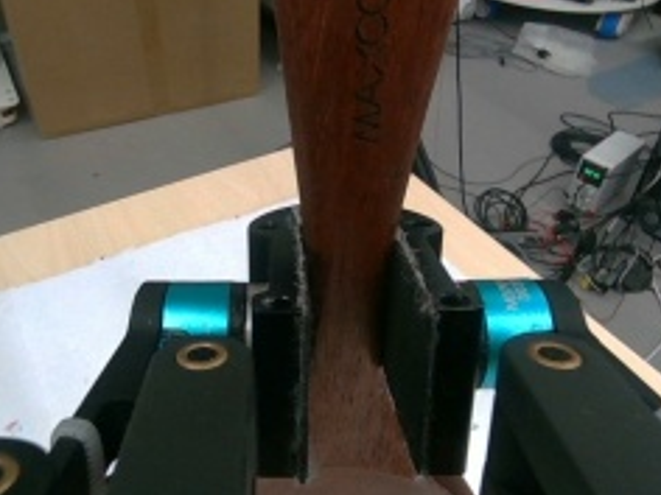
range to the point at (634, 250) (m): 1.52
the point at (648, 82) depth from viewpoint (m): 2.34
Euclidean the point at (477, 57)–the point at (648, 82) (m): 0.62
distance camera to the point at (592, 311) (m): 1.43
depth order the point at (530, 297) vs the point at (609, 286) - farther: point at (609, 286)
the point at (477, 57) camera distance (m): 2.44
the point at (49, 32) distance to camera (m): 1.62
